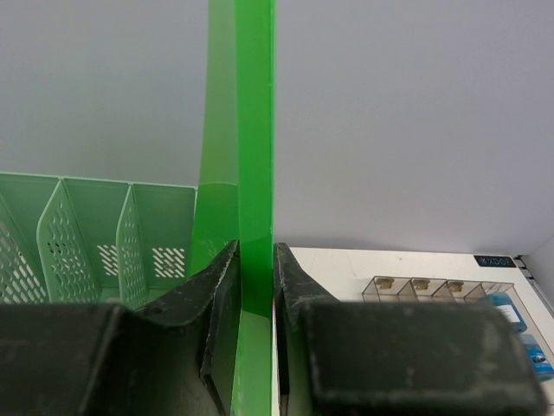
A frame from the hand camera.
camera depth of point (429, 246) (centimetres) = 80.8
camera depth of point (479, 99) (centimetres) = 51.9
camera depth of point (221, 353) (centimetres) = 8.3
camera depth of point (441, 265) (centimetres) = 79.0
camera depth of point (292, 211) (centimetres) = 67.3
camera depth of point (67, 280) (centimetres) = 44.9
